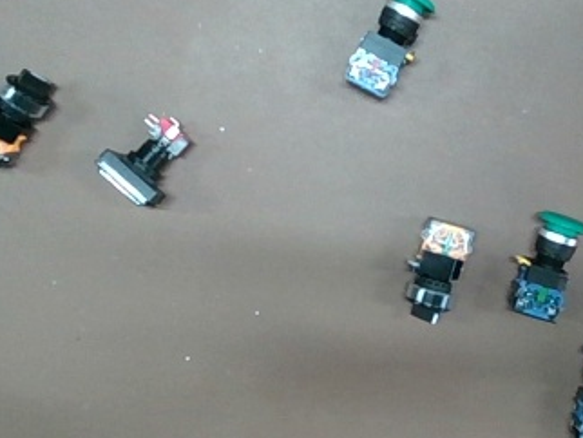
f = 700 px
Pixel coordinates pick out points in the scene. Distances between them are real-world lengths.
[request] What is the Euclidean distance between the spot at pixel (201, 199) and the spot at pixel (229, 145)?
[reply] about 4.7 centimeters
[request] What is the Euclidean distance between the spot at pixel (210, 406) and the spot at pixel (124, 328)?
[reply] about 9.3 centimeters
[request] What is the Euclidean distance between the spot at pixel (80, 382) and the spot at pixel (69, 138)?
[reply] about 19.4 centimeters
